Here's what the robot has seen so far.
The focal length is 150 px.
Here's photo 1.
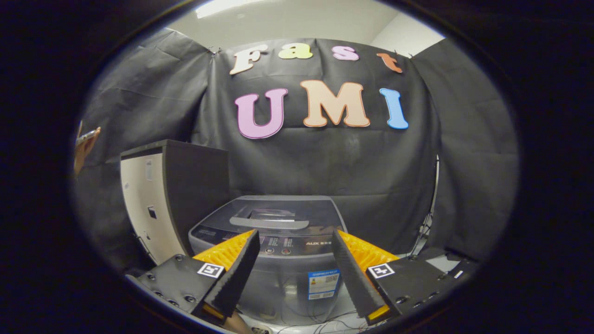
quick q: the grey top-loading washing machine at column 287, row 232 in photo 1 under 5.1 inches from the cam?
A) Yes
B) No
B
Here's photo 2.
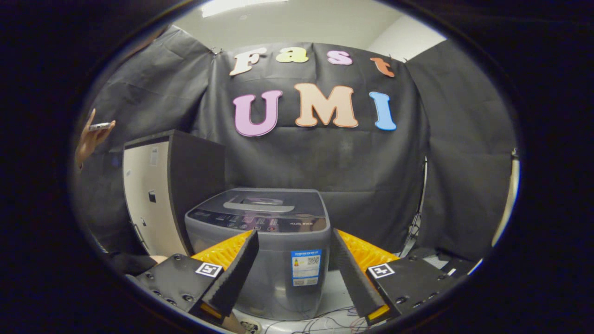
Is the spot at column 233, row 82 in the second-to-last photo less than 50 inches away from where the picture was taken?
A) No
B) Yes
B
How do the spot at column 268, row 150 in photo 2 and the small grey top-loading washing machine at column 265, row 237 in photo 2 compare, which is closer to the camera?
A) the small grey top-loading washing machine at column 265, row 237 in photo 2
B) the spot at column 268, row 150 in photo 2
A
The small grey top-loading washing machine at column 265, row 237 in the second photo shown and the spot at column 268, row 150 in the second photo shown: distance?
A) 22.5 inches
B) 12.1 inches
A
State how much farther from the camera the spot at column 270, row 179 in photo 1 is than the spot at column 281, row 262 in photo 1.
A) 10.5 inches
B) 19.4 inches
B
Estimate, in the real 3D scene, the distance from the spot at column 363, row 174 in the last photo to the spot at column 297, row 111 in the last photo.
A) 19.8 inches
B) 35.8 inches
A
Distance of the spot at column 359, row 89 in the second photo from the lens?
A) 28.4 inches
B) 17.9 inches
A
